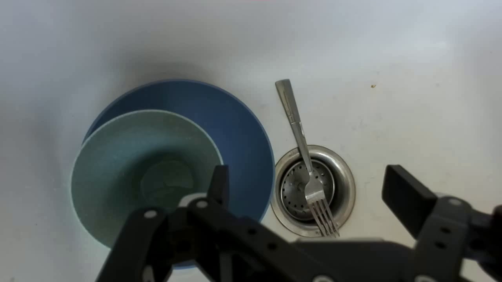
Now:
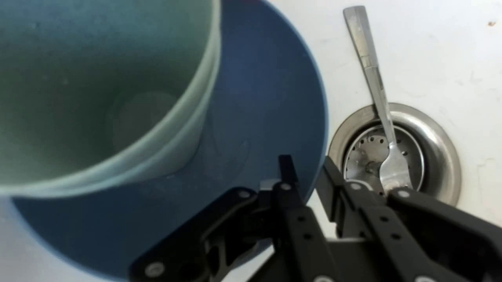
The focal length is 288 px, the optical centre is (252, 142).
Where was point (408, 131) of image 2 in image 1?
[322, 162]
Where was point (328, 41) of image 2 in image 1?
[266, 106]
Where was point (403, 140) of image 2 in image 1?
[320, 167]
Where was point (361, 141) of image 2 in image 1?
[292, 169]
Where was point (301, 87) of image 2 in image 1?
[247, 151]
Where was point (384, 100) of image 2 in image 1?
[304, 144]
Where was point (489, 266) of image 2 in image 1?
on the gripper
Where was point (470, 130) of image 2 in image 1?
[360, 159]
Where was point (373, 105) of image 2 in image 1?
[298, 147]
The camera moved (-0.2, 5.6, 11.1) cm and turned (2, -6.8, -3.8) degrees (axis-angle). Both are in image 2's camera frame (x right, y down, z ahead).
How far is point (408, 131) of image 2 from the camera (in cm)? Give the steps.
Same point in image 1: (322, 162)
Lens distortion: small
With the camera's turn undone = (322, 162) rotated by (-2, 6.8, 3.8) degrees = (358, 179)
Disparity in x = 358 - 408 = -50 px
Pixels from centre = 358 - 252 = 106 px
Depth = (focal length * move right - pixels from centre * move ahead) / disparity = (288 * (-0.2) - 106 * 11.1) / (-50) = (-57.6 - 1176.6) / (-50) = -1234.2 / (-50) = 24.7 cm
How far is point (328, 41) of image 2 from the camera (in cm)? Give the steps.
Same point in image 1: (266, 106)
Lens distortion: small
With the camera's turn undone = (266, 106) rotated by (-2, 6.8, 3.8) degrees = (303, 118)
Disparity in y = 118 - 41 = 77 px
Pixels from centre = 118 - 142 = -24 px
Depth = (focal length * move down - pixels from centre * move ahead) / disparity = (288 * 5.6 - (-24) * 11.1) / 77 = (1612.8 - (-266.4)) / 77 = 1879.2 / 77 = 24.4 cm
